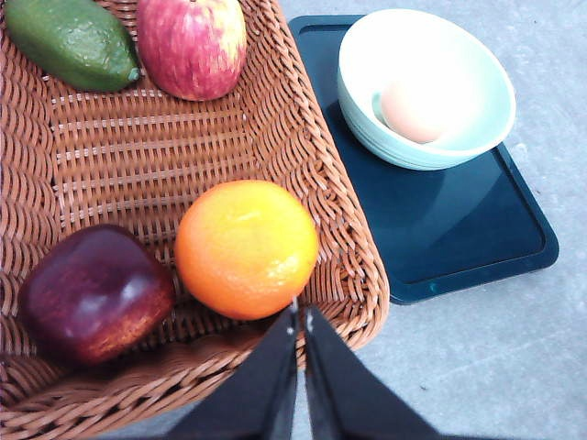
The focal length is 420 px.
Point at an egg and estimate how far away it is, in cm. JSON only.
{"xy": [423, 104], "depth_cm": 36.4}
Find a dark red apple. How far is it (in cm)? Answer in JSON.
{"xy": [98, 292], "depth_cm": 18.1}
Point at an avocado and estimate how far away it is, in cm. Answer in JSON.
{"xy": [71, 38], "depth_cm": 25.0}
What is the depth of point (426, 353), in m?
0.28
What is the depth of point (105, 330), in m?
0.18
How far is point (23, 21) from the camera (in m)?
0.25
